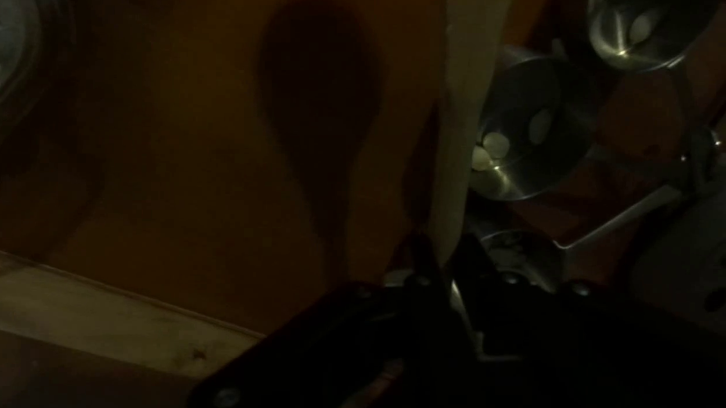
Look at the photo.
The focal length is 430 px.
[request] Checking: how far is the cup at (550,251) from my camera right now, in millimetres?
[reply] Approx. 226 millimetres
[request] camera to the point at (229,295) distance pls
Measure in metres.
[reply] Approx. 0.257 metres
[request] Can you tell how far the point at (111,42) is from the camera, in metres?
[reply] Approx. 0.181 metres
